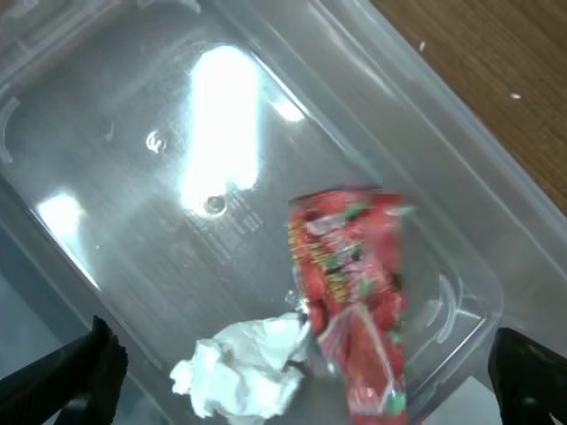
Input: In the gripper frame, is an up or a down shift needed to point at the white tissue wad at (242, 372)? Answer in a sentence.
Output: To aim directly at the white tissue wad at (242, 372), the end effector must shift, in its own frame, down.
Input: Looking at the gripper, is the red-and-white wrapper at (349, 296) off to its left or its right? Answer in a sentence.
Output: For the red-and-white wrapper at (349, 296), it's right.
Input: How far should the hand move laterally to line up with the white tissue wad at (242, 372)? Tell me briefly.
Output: 2.9 cm left.
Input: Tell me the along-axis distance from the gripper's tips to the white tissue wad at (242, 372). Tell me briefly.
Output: Approximately 5.5 cm.
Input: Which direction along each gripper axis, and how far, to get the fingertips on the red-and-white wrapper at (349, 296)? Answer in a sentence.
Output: Shift 2.0 cm right, 4.4 cm down and 7.6 cm forward.
